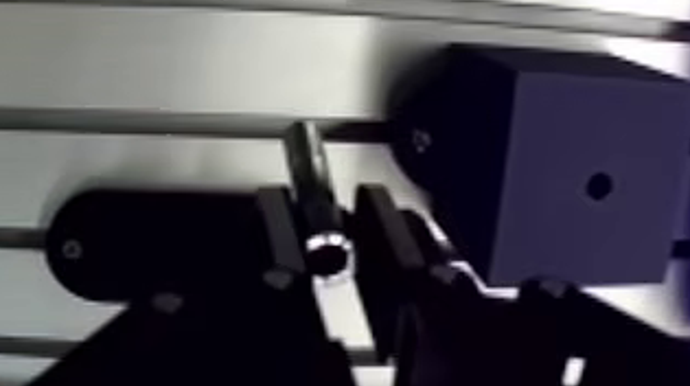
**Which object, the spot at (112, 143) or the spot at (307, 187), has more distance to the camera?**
spot at (112, 143)

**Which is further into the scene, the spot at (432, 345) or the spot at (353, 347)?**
spot at (353, 347)

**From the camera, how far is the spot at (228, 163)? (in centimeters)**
32.7

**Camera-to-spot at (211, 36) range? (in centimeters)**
31.0

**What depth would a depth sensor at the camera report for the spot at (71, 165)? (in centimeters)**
31.5

